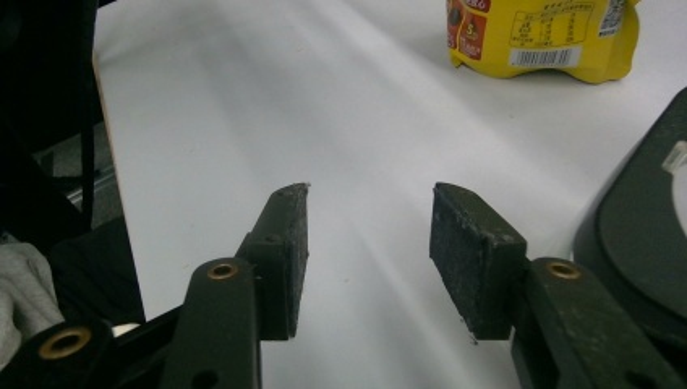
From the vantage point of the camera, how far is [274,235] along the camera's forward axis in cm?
7.5

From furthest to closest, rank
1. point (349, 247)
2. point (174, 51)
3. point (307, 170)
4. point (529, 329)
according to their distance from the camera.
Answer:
point (174, 51) > point (307, 170) > point (349, 247) > point (529, 329)

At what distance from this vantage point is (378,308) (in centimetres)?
15.4

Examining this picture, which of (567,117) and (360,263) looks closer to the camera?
(360,263)

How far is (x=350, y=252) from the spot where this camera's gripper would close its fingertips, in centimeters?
6.3

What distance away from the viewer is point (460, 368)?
0.14 m

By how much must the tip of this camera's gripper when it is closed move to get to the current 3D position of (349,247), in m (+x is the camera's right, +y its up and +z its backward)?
(-0.006, -0.019, -0.060)

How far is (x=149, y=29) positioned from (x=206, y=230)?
0.795ft

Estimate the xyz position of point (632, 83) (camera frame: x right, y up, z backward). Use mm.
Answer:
(160, 61, -193)

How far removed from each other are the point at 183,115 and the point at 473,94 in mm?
197

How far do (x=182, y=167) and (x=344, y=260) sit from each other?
0.13 m

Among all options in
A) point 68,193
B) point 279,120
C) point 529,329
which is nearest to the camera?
point 529,329

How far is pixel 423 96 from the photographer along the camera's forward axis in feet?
0.71

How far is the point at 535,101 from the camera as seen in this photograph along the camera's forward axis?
7.81 inches

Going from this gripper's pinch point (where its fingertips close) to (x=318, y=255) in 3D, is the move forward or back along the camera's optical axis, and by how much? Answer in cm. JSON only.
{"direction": "forward", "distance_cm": 6.1}

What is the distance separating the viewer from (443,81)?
0.723ft

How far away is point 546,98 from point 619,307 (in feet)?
0.57

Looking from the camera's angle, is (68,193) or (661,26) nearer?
(661,26)

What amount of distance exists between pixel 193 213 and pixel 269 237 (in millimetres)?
147

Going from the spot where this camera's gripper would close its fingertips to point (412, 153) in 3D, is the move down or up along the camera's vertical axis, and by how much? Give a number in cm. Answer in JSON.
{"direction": "up", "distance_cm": 2.9}

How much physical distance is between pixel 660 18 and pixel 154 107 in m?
0.34

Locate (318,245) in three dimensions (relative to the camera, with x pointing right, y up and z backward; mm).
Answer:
(-12, -26, -176)

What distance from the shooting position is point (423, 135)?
200 mm

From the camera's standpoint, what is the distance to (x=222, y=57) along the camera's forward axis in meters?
0.28

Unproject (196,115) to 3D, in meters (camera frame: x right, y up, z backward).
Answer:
(-0.103, 0.055, -0.249)

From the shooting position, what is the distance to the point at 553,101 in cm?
19.6

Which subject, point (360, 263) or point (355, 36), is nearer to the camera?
point (360, 263)
